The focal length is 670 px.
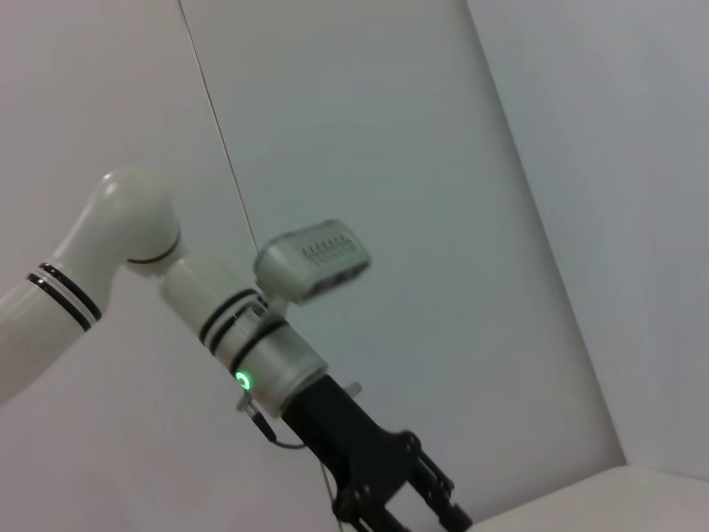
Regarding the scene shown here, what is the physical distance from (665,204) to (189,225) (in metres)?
0.578

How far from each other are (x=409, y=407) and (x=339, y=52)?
510 mm

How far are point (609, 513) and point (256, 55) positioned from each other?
0.735 metres

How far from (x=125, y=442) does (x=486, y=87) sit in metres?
0.698

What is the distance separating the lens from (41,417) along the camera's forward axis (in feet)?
2.735

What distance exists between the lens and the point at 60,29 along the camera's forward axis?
899 millimetres

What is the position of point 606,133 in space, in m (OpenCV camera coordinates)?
(0.276, -0.152, 0.763)

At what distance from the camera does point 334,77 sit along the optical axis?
3.143ft

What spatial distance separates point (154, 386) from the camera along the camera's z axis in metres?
0.864

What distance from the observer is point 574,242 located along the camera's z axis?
87.1 centimetres

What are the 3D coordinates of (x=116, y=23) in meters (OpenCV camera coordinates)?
(-0.330, -0.329, 0.913)

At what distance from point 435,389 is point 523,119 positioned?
1.277 ft

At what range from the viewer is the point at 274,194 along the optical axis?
0.924m

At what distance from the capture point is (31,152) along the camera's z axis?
87.2 cm

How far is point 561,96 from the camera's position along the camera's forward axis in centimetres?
82.7

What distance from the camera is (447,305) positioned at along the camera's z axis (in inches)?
37.26

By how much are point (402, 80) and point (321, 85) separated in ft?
0.388

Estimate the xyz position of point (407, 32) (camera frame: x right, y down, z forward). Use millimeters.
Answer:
(65, -342, 981)
